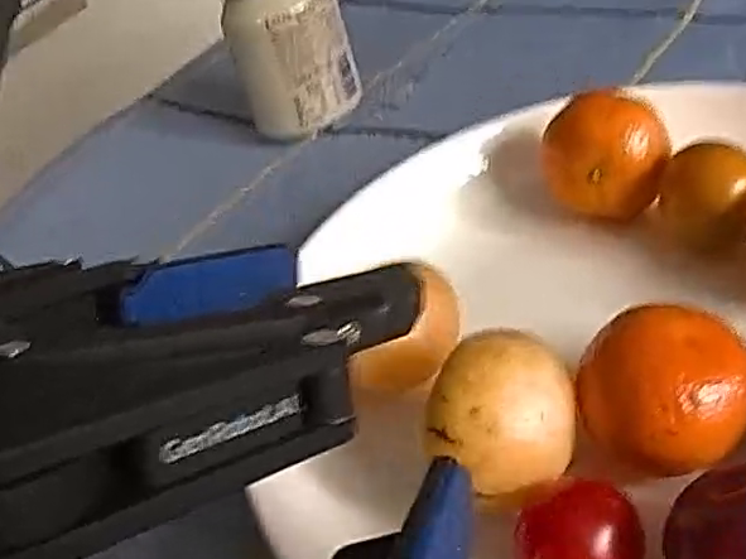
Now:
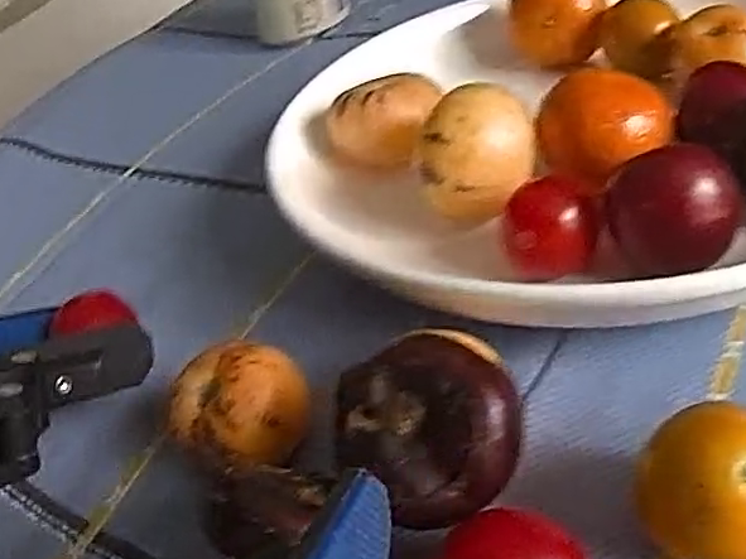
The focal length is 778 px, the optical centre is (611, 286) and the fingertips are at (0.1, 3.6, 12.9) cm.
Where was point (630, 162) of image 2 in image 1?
[701, 474]
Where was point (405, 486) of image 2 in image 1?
out of view
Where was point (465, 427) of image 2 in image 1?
out of view
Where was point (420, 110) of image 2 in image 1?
[430, 343]
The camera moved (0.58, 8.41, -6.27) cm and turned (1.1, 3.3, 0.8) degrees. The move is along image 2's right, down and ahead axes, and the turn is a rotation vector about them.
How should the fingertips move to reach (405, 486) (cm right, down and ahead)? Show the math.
In image 1: out of view, so can't triangulate
Depth: about 14.9 cm
Right of the camera: about -4.1 cm
Down from the camera: about 4.0 cm
From the fingertips = (right, down, depth) - fingertips = (-4.1, 4.0, 14.9) - (0.1, 3.6, 12.9) = (-4.2, 0.4, 2.0) cm
Would the fingertips close on that exact spot? no
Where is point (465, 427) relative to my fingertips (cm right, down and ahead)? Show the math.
In image 1: out of view, so can't triangulate
Depth: about 15.2 cm
Right of the camera = (x - centre x) * depth / focal length = (465 - 611) * 15.2 / 778 = -2.9 cm
Down from the camera = (y - centre y) * depth / focal length = (427 - 286) * 15.2 / 778 = 2.8 cm
From the fingertips = (right, down, depth) - fingertips = (-2.9, 2.8, 15.2) - (0.1, 3.6, 12.9) = (-3.0, -0.8, 2.3) cm
Would the fingertips close on that exact spot? no
